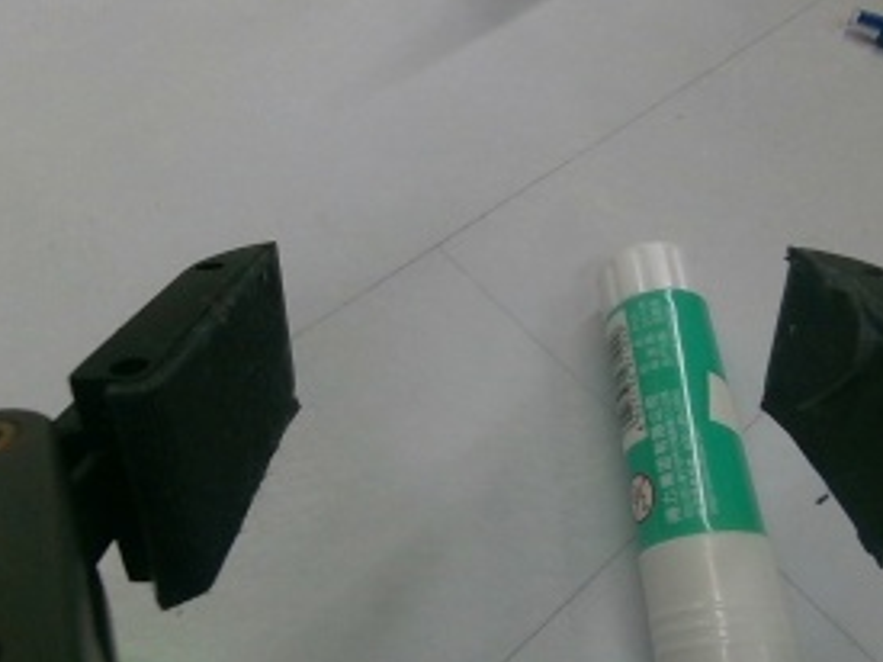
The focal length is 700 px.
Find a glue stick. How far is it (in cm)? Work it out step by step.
Location: (685, 454)
Edge pixels: (630, 478), (747, 455)
Apparent size = sqrt((747 - 630)^2 + (478 - 455)^2) = 119 px
Physical size: about 2.4 cm
Distance from the camera = focal length * physical size / apparent size = 700 * 2.4 / 119 = 14.1 cm
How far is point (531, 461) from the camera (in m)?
0.164
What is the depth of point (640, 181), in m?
0.210
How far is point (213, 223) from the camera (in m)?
0.198
